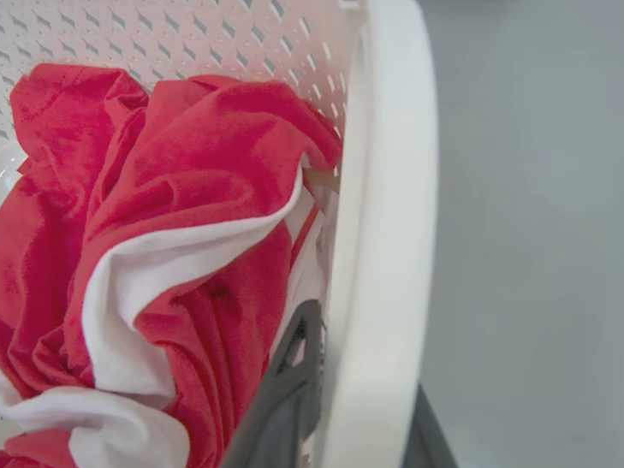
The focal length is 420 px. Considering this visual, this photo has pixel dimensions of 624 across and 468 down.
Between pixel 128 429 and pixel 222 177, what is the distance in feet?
0.26

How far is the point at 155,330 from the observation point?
127 mm

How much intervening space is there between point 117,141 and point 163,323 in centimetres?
8.8

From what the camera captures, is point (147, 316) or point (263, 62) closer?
point (147, 316)

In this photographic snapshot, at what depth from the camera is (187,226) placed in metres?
0.12

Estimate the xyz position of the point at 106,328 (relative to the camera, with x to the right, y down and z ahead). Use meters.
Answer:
(-0.059, 0.027, 0.122)

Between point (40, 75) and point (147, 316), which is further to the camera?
point (40, 75)

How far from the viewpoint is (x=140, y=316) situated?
125 millimetres

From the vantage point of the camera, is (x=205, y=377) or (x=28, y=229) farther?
(x=28, y=229)

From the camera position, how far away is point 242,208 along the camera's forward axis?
0.13 metres

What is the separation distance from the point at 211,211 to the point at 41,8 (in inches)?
5.96

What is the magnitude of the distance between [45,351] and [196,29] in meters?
0.14

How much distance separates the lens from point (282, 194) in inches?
5.26

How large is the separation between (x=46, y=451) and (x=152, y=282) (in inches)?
2.46

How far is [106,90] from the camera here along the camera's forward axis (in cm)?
20.4

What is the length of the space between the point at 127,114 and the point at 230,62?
49 millimetres

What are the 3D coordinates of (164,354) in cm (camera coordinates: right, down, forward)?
(-4.7, 3.9, 13.4)

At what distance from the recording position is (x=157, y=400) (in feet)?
0.43

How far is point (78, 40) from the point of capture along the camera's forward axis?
0.678 ft

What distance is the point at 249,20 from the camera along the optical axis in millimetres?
178

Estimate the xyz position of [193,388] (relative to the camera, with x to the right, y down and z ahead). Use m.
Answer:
(-0.037, 0.049, 0.131)
